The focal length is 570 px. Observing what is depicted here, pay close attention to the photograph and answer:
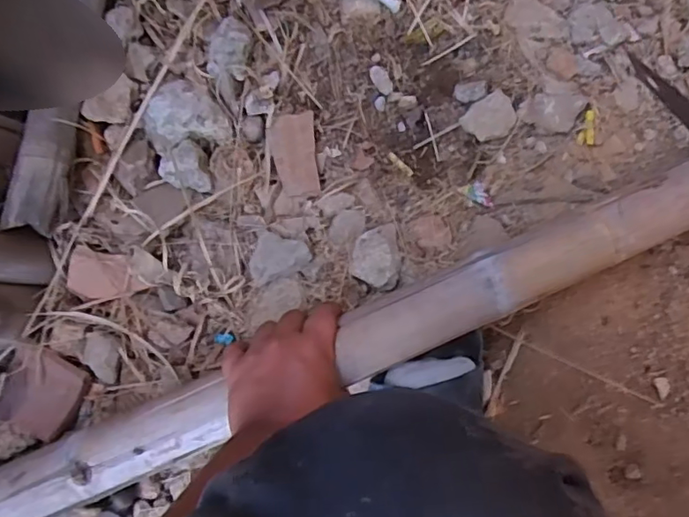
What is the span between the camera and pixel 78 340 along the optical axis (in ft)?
2.056

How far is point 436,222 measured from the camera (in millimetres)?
591

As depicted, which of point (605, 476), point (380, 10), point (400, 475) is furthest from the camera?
point (380, 10)

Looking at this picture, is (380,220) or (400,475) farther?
(380,220)

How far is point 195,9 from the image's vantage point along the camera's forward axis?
63.9 centimetres

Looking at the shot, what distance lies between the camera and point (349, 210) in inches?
23.92

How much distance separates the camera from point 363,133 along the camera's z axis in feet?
2.112

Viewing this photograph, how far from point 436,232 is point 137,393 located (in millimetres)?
359

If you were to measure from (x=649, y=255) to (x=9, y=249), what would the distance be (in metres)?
0.651

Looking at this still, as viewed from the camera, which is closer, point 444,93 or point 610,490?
point 610,490

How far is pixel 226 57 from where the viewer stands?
2.032 feet

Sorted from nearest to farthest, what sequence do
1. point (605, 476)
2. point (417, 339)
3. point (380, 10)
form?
point (417, 339) < point (605, 476) < point (380, 10)

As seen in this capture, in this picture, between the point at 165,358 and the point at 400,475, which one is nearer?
the point at 400,475

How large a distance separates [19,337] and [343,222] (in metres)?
0.356

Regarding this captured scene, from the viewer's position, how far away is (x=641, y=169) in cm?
57.0

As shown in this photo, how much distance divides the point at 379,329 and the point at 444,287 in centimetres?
6.6

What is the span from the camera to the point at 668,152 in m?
0.566

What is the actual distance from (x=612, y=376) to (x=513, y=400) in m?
0.105

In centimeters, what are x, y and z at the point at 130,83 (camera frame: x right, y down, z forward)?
(-23.4, -19.2, 64.2)

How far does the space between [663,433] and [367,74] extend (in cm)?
49.4

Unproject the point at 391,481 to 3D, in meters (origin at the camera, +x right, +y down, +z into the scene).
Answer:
(0.014, 0.066, 0.167)

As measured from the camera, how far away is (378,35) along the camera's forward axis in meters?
0.633

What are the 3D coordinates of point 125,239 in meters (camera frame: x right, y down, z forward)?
(-0.236, -0.021, 0.635)
